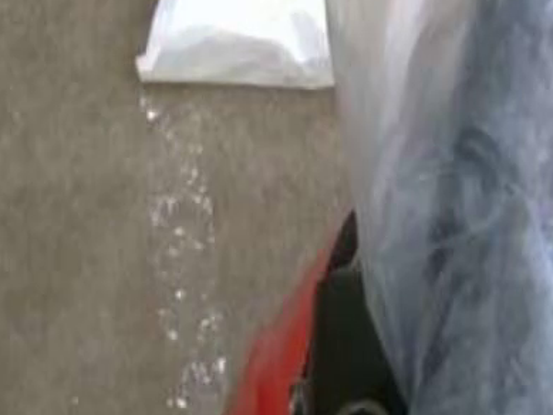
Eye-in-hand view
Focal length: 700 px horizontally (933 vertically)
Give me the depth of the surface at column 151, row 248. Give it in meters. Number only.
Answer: 0.493
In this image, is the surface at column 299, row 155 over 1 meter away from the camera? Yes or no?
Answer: no
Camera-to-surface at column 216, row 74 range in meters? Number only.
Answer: 0.522
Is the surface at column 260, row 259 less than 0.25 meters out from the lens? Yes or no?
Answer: no
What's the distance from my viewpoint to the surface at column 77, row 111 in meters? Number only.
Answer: 0.509
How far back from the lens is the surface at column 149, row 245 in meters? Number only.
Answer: 0.493
